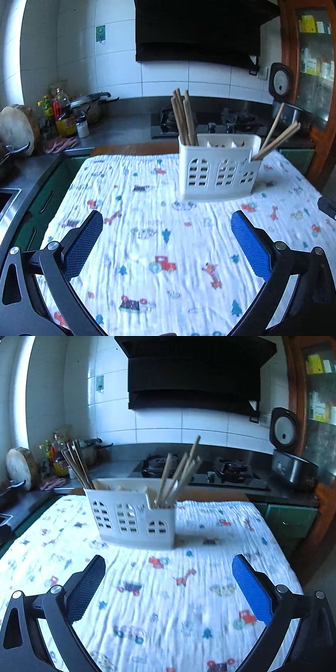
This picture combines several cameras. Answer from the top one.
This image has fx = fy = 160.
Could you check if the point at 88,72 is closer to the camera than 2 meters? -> Yes
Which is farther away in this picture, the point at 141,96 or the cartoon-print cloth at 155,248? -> The point at 141,96
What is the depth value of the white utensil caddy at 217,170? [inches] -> About 12.5 inches
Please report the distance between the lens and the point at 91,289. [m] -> About 0.184 meters
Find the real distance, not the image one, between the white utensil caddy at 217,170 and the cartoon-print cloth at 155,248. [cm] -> About 19.5 centimeters
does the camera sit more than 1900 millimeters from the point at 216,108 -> No
